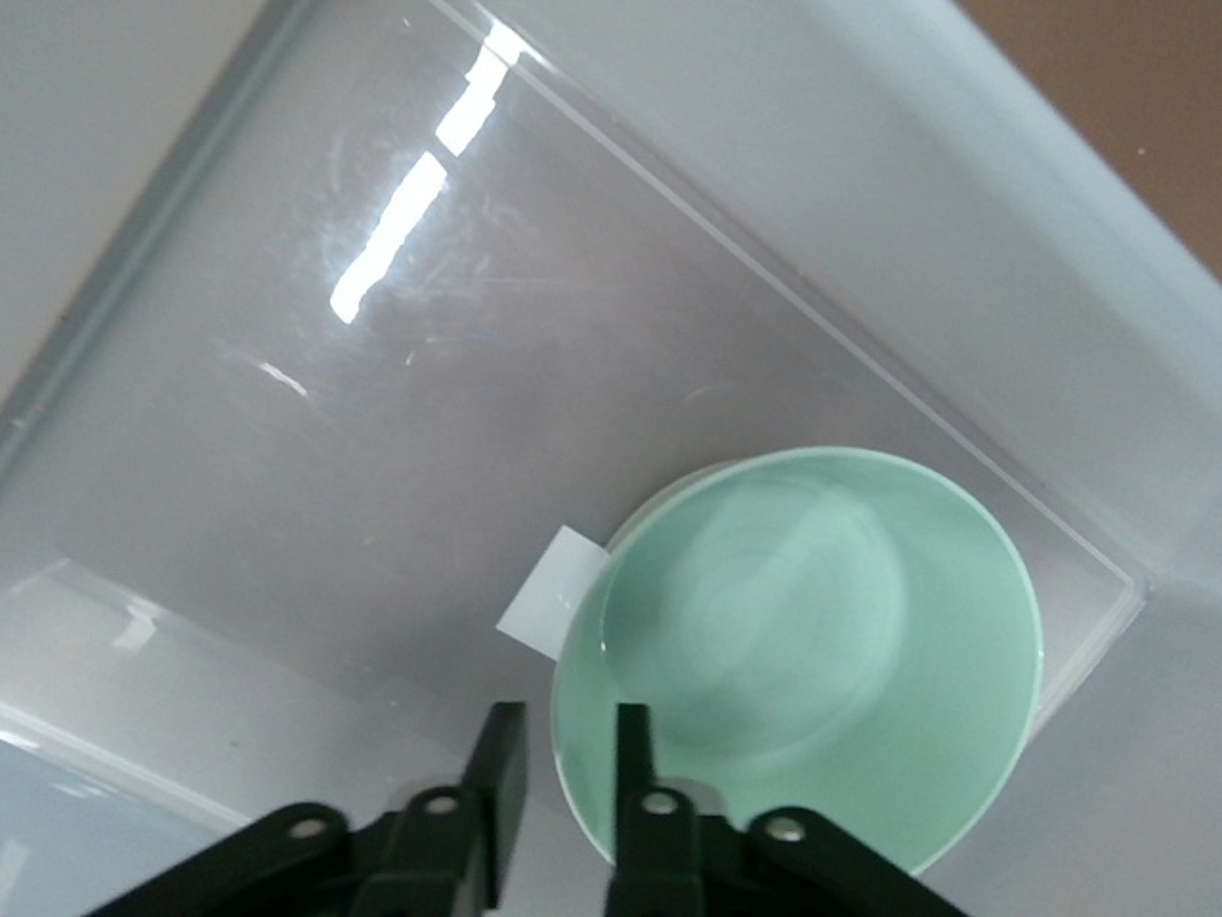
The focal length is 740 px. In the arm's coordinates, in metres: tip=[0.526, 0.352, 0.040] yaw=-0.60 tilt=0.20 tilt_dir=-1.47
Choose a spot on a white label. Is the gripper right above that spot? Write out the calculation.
White label: at (548, 595)
Going straight down, the gripper lands at: (567, 720)
Offset right in the image: about -0.003 m
Offset up in the image: about 0.016 m
Image right, in the arm's axes = (cos(yaw), sin(yaw)) = (cos(-0.60), sin(-0.60)) = (0.825, -0.565)
Image up, in the arm's axes = (-sin(yaw), cos(yaw)) = (0.565, 0.825)
Move = offset right * image right + offset up * image up = -0.003 * (0.825, -0.565) + 0.016 * (0.565, 0.825) = (0.007, 0.015) m
New position = tip + move = (0.526, 0.352) + (0.007, 0.015) = (0.533, 0.367) m
Distance to move = sqrt(0.007^2 + 0.015^2) = 0.017 m
Lined up (within 0.02 m)? 0.017 < 0.02, so yes
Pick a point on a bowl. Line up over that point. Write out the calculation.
Bowl: at (821, 652)
Going straight down, the gripper lands at: (567, 720)
Offset right in the image: about 0.078 m
Offset up in the image: about -0.007 m (measured parallel to the ground, though from here the point appears above the landing spot)
Image right, in the arm's axes = (cos(yaw), sin(yaw)) = (cos(-0.60), sin(-0.60)) = (0.825, -0.565)
Image up, in the arm's axes = (-sin(yaw), cos(yaw)) = (0.565, 0.825)
Move = offset right * image right + offset up * image up = 0.078 * (0.825, -0.565) + (-0.007) * (0.565, 0.825) = (0.060, -0.050) m
New position = tip + move = (0.526, 0.352) + (0.060, -0.050) = (0.586, 0.302) m
Distance to move = sqrt(0.060^2 + (-0.050)^2) = 0.078 m
Lined up to begin with (within 0.02 m)? 0.078 >= 0.02, so no
